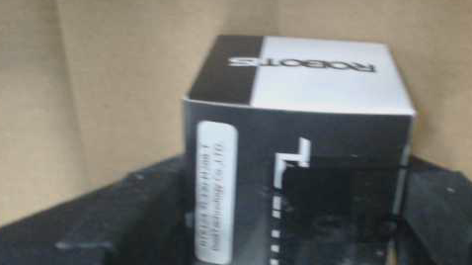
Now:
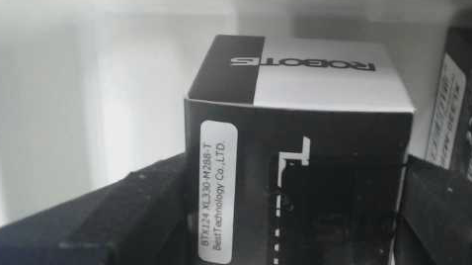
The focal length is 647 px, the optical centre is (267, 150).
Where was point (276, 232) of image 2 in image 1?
moved
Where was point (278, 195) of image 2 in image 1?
moved
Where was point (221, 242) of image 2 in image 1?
moved
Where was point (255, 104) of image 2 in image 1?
moved
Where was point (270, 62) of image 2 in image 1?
moved
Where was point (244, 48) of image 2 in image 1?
moved
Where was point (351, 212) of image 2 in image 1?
moved
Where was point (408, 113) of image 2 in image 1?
moved
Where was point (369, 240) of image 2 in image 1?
moved
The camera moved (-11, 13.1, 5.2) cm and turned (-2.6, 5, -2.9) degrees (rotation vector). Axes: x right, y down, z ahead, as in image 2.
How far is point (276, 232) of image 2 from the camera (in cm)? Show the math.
In image 1: it moved, so can't triangulate
Depth: about 14.0 cm
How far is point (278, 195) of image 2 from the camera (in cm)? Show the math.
In image 1: it moved, so can't triangulate
Depth: about 13.6 cm
